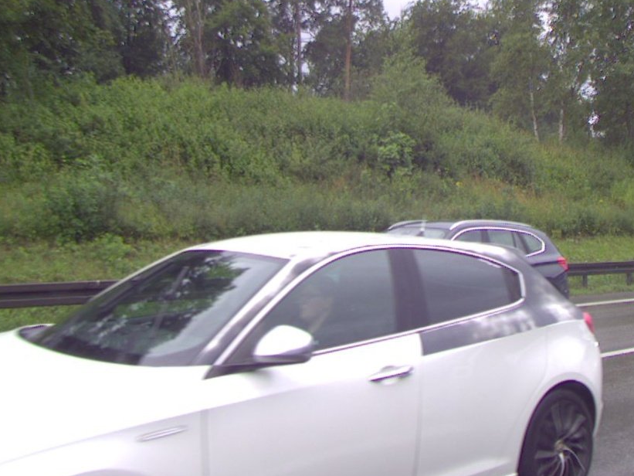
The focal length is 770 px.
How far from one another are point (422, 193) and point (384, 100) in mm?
3704

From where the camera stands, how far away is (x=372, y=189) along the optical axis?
20.4m

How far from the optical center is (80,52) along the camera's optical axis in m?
50.2

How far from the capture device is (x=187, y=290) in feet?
14.1

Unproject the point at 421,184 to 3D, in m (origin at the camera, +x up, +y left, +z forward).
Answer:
(1.49, -3.02, 21.85)

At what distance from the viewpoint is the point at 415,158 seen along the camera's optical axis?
2354 cm

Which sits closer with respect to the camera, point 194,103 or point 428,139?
point 194,103

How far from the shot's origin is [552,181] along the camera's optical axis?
2624cm

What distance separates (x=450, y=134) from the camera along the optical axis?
24.6 meters

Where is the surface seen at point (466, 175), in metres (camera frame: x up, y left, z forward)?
(1.85, -4.60, 23.33)

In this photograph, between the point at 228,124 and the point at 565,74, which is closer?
the point at 228,124

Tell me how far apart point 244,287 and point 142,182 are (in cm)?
1376

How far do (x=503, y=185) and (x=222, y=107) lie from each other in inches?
335

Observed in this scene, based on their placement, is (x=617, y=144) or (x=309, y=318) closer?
(x=309, y=318)

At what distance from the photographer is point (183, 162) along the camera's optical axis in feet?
61.2

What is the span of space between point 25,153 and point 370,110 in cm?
1045

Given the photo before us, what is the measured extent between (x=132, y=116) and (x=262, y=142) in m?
3.46

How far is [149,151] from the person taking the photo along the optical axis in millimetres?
18102

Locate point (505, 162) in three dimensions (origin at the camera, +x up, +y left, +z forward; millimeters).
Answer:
(2462, -6397, 25550)

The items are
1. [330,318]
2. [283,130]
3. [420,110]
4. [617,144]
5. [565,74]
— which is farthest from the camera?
[617,144]

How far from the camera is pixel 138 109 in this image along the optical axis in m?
19.0

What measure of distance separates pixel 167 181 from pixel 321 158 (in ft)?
17.0

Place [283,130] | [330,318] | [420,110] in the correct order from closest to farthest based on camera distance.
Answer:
[330,318]
[283,130]
[420,110]
